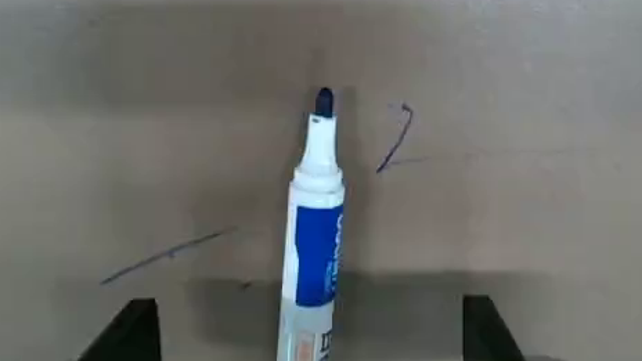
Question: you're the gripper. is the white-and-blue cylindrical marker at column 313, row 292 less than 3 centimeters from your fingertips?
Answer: Yes.

